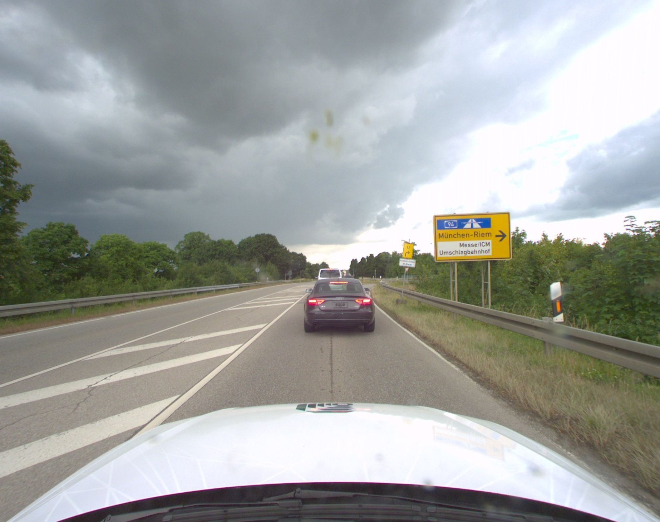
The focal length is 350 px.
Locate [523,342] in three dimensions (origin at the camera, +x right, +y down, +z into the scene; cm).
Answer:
(349, 147, 633)

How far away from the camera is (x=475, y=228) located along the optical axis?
11.3 meters

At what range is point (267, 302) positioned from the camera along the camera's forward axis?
1886cm

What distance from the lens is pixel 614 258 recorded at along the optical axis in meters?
6.26

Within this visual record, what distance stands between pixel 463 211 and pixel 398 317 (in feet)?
13.2

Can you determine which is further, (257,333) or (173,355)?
(257,333)

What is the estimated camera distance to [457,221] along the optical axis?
1111 centimetres

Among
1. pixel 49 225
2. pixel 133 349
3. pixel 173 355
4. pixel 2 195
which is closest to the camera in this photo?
pixel 173 355

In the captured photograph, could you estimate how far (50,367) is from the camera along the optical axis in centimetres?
567

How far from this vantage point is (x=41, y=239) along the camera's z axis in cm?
3894

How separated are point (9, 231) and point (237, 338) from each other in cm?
1223

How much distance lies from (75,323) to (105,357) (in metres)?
6.21

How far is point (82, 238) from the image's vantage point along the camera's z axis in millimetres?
42695

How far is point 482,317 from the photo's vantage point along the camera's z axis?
285 inches

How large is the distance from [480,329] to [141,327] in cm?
931

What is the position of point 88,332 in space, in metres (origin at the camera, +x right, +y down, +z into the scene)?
(-6.71, 1.95, 9.36)

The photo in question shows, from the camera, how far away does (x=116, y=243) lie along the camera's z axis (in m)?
52.2

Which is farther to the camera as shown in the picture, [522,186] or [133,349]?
[522,186]

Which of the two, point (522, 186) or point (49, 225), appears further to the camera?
point (49, 225)

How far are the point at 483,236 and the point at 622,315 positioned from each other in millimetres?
5207

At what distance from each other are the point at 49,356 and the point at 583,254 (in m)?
24.1

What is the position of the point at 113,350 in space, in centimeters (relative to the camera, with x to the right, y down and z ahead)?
(-447, 181, 697)

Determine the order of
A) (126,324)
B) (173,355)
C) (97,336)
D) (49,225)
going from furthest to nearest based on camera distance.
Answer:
(49,225) > (126,324) > (97,336) > (173,355)
